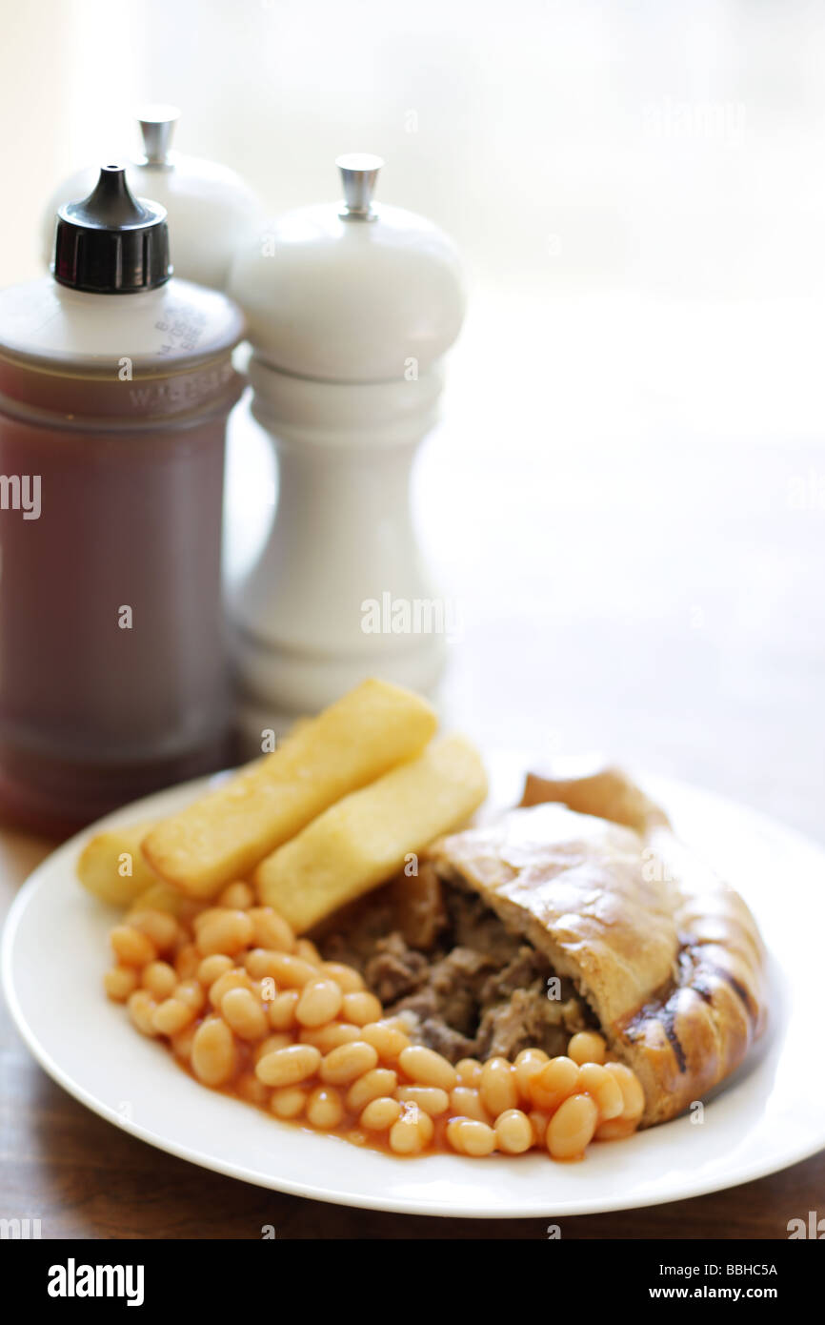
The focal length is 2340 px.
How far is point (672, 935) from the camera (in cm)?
59.0
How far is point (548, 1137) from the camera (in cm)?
55.3
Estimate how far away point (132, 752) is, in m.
0.683
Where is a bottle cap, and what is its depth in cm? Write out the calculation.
Pixel: (111, 240)
Edges: (101, 167), (123, 293)
Size in the image = sqrt((123 - 101)**2 + (293 - 167)**2) = 128 px
Physical size ~ 3.4 cm
Distance from the camera = focal length * physical size / size in the image = 2340 * 3.4 / 128 = 62.2 cm
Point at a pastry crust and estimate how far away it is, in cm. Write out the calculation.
Pixel: (627, 927)
Edges: (523, 805), (740, 1060)
Size in the image = sqrt((740 - 523)**2 + (1060 - 805)**2) = 335 px
Physical size ~ 8.4 cm
Distance from the camera = focal length * physical size / size in the image = 2340 * 8.4 / 335 = 58.7 cm
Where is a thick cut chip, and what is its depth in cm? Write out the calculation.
Pixel: (289, 785)
Edges: (159, 873), (424, 702)
Size in the image = sqrt((424 - 159)**2 + (873 - 702)**2) = 315 px
Physical size ~ 8.6 cm
Distance from the camera = focal length * physical size / size in the image = 2340 * 8.6 / 315 = 63.9 cm
